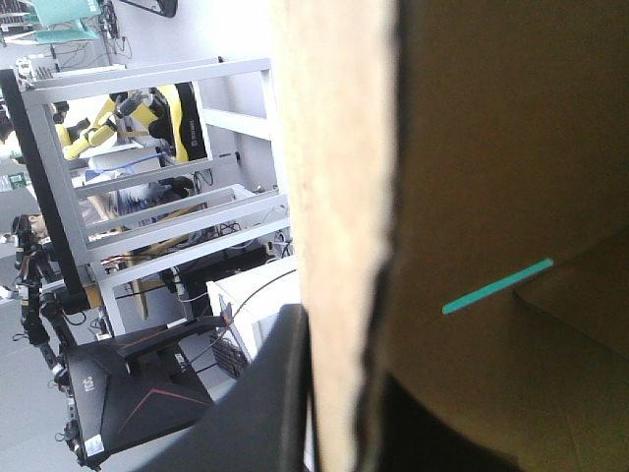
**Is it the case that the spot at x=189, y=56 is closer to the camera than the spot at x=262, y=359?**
No.

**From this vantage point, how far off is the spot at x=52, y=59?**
5.26 metres.

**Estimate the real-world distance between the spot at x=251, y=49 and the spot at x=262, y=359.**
2.51 metres.

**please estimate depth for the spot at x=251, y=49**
2.44 metres.

